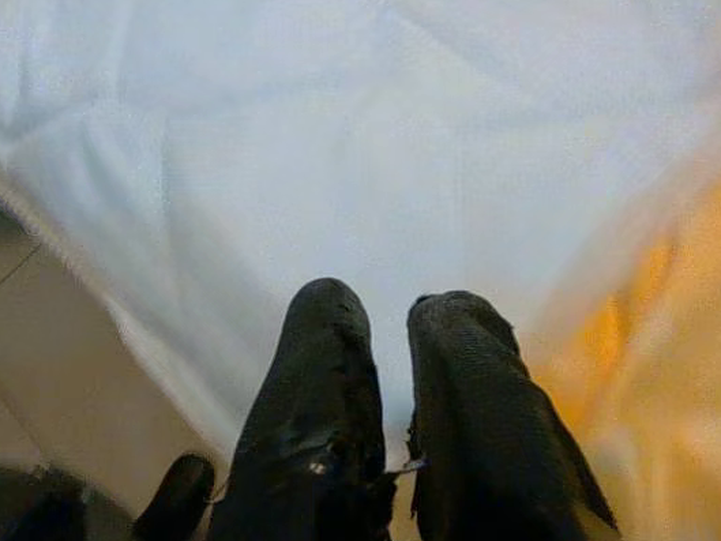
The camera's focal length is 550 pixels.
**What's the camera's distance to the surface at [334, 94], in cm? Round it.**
Roughly 20 centimeters.

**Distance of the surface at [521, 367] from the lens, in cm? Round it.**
Roughly 7 centimeters.

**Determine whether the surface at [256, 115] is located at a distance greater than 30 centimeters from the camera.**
No.

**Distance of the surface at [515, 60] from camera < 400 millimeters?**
Yes.

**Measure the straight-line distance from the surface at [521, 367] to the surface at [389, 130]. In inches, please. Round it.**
Roughly 5 inches.

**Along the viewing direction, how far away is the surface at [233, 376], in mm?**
Roughly 175 millimeters.

